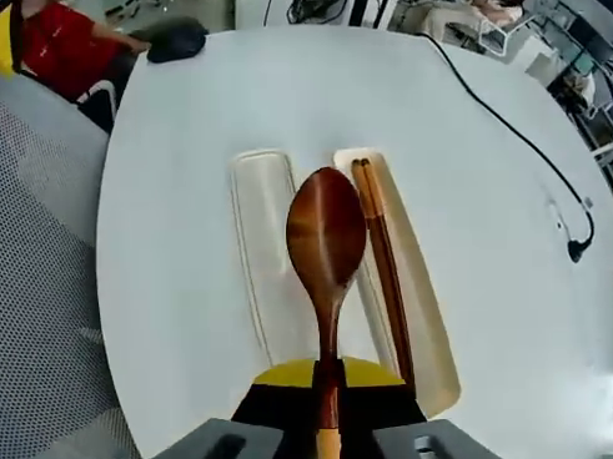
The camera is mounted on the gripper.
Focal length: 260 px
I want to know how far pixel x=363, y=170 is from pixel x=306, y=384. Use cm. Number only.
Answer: 20.2
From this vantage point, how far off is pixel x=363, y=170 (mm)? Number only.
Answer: 241
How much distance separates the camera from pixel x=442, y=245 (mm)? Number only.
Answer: 231
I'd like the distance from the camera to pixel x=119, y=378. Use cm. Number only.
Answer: 15.1
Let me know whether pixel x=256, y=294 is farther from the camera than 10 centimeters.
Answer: yes
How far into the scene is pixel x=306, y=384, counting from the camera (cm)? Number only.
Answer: 8.1
